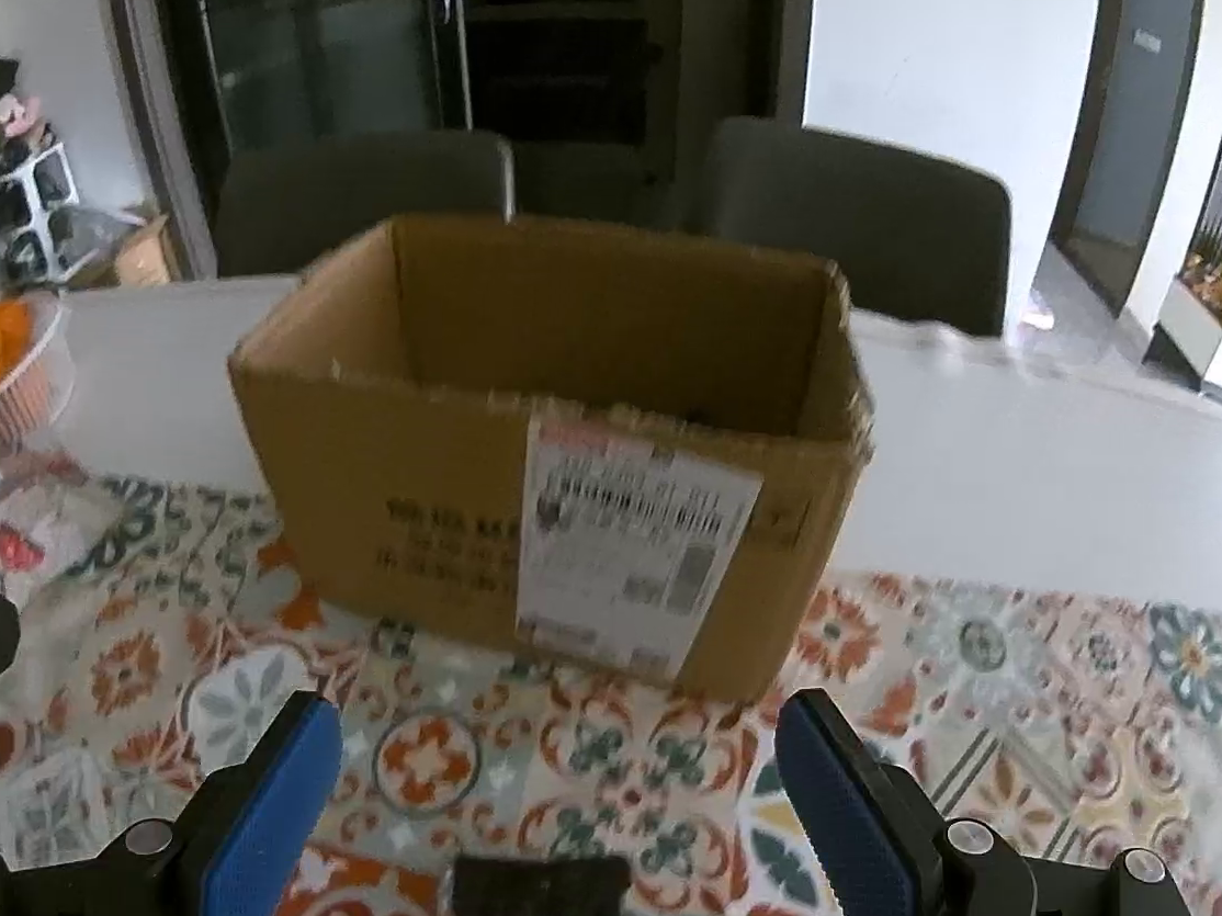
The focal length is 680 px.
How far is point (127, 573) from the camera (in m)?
0.365
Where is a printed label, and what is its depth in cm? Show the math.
Position in the image: (630, 523)
Edges: (521, 523), (721, 579)
Size in the image = sqrt((721 - 521)**2 + (579 - 523)**2) = 208 px
Actual size ~ 7.4 cm
Distance = focal length * actual size / size in the image = 680 * 7.4 / 208 = 24.2 cm
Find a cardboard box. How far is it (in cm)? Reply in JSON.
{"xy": [477, 410], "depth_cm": 21.1}
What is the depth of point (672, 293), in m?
0.313
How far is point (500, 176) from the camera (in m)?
0.583
